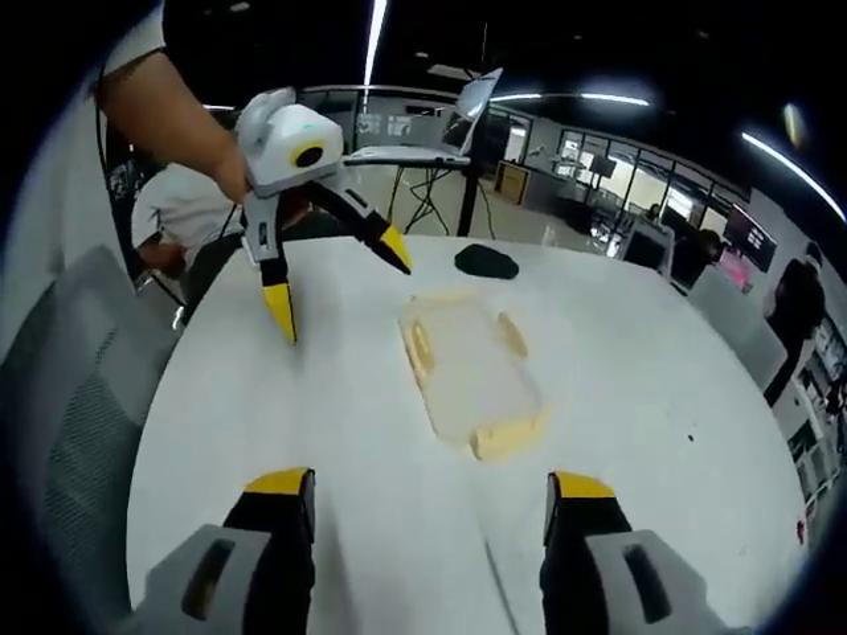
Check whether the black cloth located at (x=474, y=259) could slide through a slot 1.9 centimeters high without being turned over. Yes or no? No.
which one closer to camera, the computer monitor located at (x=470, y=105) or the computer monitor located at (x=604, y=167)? The computer monitor located at (x=470, y=105) is closer to the camera.
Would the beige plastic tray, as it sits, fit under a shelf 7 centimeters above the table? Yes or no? Yes.
